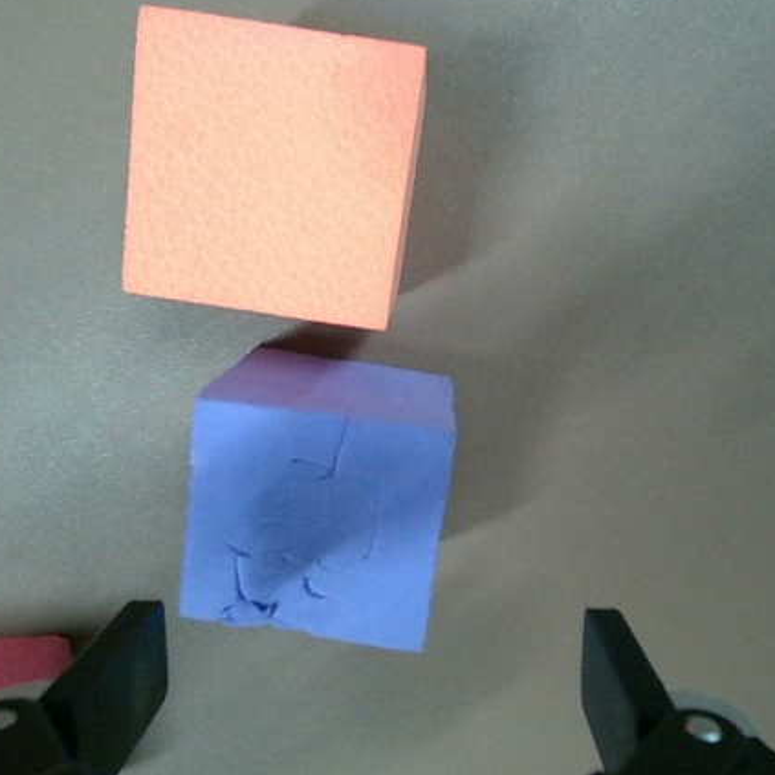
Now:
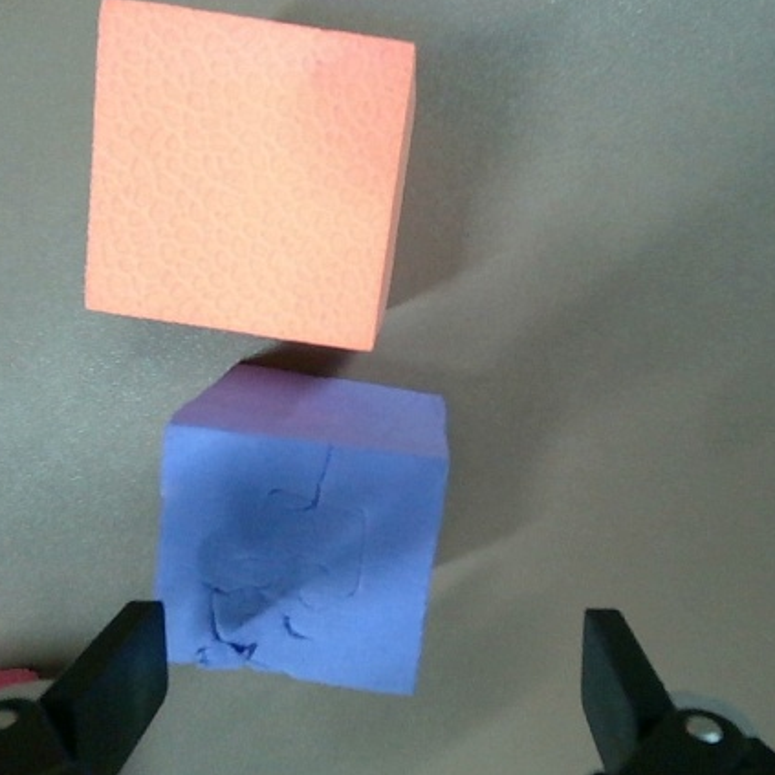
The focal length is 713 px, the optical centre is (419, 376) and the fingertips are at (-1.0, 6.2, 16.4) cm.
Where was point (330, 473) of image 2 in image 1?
[347, 445]
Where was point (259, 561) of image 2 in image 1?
[280, 526]
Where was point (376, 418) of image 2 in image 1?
[388, 396]
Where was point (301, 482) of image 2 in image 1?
[319, 453]
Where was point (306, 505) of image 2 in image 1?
[324, 474]
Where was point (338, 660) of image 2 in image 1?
[353, 618]
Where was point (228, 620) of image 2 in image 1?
[251, 580]
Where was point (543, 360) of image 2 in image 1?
[545, 343]
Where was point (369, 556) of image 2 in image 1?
[382, 521]
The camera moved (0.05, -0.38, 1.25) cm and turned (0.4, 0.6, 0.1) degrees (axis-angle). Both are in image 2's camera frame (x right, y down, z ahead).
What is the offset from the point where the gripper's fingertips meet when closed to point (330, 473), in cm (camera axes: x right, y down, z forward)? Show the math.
In image 1: (347, 445)
Lens distortion: small
With the camera's turn undone = (347, 445) rotated by (-0.4, -0.6, -0.1) degrees = (340, 450)
Shift in y = 450 − 473 = -23 px
Pixels from centre = 450 − 376 = 74 px
Depth = (focal length × move down − pixels from centre × move ahead) / shift = (713 × (-0.38) − 74 × 1.25) / (-23) = (-270.94 − 92.5) / (-23) = -363.44 / (-23) = 15.8 cm
Right of the camera = (x − centre x) × depth / focal length = (330 − 419) × 15.8 / 713 = -2.0 cm
Down from the camera = (y − centre y) × depth / focal length = (473 − 376) × 15.8 / 713 = 2.1 cm
From the fingertips = (right, down, depth) − fingertips = (-2.0, 2.1, 15.8) − (-1.0, 6.2, 16.4) = (-1.0, -4.1, -0.6) cm
Is that point where the fingertips would close? no
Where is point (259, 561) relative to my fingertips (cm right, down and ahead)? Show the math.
In image 1: (280, 526)
Lens distortion: small
With the camera's turn undone = (280, 526) rotated by (-0.4, -0.6, -0.1) degrees = (272, 532)
Shift in y = 532 − 561 = -29 px
Pixels from centre = 532 − 376 = 156 px
Depth = (focal length × move down − pixels from centre × move ahead) / shift = (713 × (-0.38) − 156 × 1.25) / (-29) = (-270.94 − 195) / (-29) = -465.94 / (-29) = 16.1 cm
Right of the camera = (x − centre x) × depth / focal length = (259 − 419) × 16.1 / 713 = -3.6 cm
Down from the camera = (y − centre y) × depth / focal length = (561 − 376) × 16.1 / 713 = 4.2 cm
From the fingertips = (right, down, depth) − fingertips = (-3.6, 4.2, 16.1) − (-1.0, 6.2, 16.4) = (-2.6, -2.0, -0.3) cm
Is that point where the fingertips would close? no
